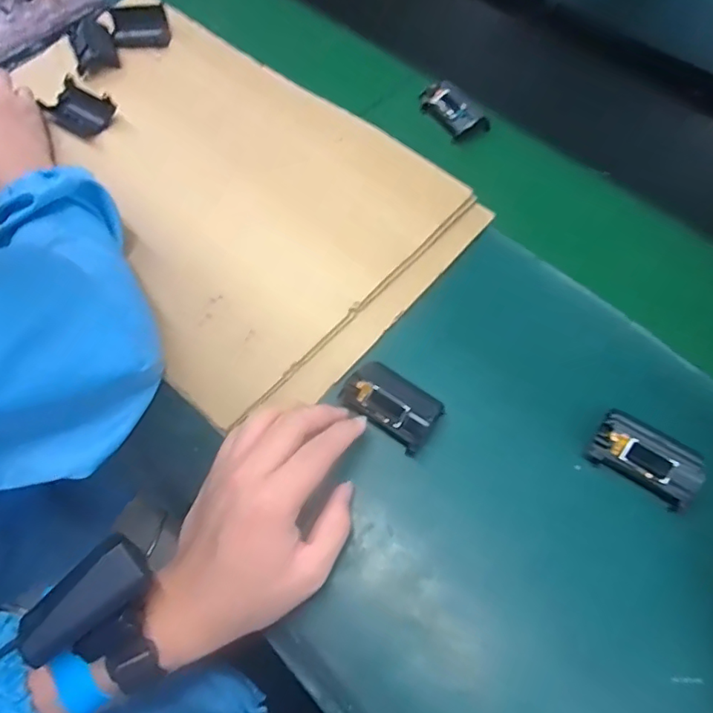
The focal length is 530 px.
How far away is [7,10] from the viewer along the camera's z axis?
2.010 ft

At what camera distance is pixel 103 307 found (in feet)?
1.228

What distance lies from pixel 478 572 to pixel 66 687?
10.17 inches

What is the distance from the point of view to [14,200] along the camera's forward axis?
1.401 ft

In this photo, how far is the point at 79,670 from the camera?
30.0cm

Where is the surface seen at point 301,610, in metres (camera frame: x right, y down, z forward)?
(-0.036, 0.165, 0.348)

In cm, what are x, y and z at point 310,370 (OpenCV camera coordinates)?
(-3.6, 1.1, 42.1)

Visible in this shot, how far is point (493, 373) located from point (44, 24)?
66.2cm

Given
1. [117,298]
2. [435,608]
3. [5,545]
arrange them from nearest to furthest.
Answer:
1. [435,608]
2. [117,298]
3. [5,545]

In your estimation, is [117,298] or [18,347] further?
[117,298]

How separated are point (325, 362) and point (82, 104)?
0.403m

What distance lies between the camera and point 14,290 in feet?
1.052

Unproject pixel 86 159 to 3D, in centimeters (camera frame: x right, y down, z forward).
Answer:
(-27.0, -19.7, 53.4)

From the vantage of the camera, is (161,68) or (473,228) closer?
(473,228)

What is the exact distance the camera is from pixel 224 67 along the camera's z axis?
0.585 m

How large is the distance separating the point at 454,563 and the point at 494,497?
5.6 centimetres

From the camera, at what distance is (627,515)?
379mm

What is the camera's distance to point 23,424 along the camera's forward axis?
13.23 inches

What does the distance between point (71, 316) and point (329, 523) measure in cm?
21.6

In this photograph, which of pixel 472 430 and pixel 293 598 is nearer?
pixel 293 598

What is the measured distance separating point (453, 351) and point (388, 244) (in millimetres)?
110

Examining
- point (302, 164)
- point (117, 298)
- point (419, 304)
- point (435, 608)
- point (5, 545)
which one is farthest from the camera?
point (5, 545)

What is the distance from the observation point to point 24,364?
1.038ft
